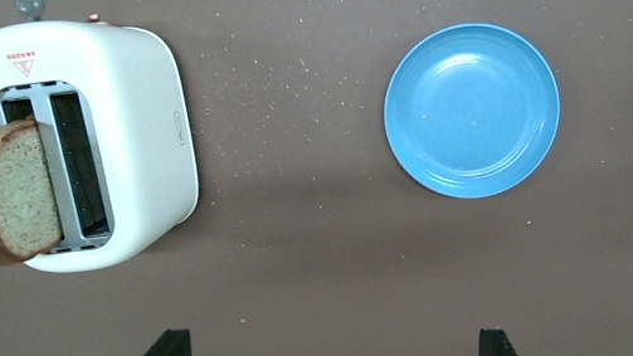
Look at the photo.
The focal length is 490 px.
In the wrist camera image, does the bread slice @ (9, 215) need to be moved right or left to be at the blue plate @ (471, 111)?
right
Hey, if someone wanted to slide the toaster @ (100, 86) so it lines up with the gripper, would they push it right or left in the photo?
right
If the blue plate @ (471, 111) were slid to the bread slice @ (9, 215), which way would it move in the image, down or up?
down
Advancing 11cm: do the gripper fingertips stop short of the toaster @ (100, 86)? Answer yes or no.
yes
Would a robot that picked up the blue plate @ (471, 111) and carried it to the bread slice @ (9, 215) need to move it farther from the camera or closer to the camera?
closer
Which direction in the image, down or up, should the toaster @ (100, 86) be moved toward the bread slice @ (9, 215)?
down
